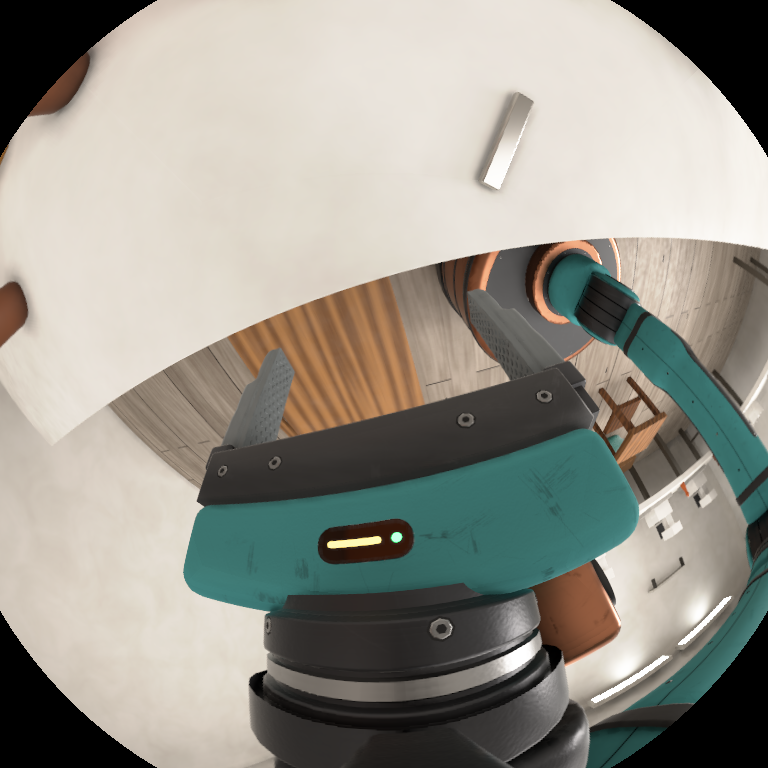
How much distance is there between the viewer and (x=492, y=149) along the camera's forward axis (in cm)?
12.8

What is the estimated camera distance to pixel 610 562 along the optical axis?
2.08 meters

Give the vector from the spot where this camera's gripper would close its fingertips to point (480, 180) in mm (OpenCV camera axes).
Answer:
(74, -116, -5)

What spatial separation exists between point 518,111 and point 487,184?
7.1 cm

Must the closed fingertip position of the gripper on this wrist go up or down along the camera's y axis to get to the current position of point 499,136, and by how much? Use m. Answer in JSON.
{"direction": "up", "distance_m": 0.145}

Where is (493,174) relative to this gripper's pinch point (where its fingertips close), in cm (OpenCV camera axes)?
(8.3, -12.0, -1.1)

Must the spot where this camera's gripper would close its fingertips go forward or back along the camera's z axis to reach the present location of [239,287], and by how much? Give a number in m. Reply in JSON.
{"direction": "forward", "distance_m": 0.040}

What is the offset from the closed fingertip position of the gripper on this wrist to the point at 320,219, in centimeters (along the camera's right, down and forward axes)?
(-4.0, -8.9, 1.5)

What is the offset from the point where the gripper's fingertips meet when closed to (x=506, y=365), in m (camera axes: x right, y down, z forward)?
(0.058, 0.021, -0.044)

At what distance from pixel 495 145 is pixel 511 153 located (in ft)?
0.04

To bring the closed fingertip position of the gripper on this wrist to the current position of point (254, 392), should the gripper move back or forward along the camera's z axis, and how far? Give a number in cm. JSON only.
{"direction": "back", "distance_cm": 3.0}

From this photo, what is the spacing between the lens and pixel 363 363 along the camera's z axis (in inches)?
27.79

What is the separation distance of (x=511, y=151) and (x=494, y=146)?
0.01 meters

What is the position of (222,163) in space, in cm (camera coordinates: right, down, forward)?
(-11.7, -16.0, 12.2)

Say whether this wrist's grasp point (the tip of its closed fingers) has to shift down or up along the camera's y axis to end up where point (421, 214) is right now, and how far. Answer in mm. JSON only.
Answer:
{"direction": "up", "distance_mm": 94}

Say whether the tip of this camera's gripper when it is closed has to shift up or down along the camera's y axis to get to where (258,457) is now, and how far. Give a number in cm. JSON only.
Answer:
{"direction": "down", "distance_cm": 5.0}

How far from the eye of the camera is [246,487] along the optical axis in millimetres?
62

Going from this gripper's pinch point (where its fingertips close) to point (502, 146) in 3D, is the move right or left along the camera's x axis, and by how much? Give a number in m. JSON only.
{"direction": "right", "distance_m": 0.089}

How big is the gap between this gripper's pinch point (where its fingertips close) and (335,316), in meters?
0.49

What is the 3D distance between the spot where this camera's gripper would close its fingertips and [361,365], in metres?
0.56
